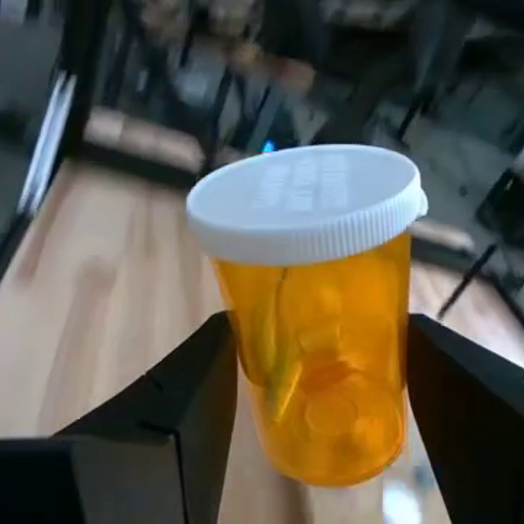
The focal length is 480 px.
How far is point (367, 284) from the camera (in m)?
0.08
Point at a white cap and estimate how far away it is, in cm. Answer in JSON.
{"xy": [297, 205], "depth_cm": 7.8}
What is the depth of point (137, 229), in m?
0.56
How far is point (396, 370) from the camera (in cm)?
9.3
